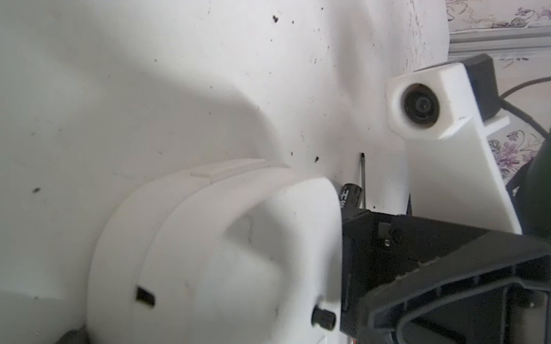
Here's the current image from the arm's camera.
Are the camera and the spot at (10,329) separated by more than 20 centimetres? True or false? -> False.
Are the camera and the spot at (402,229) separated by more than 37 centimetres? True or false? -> False.
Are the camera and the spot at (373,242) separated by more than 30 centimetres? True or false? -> False.
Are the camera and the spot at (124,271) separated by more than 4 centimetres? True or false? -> True.
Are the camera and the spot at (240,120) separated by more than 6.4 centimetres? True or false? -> True.
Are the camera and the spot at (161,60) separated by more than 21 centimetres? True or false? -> False.
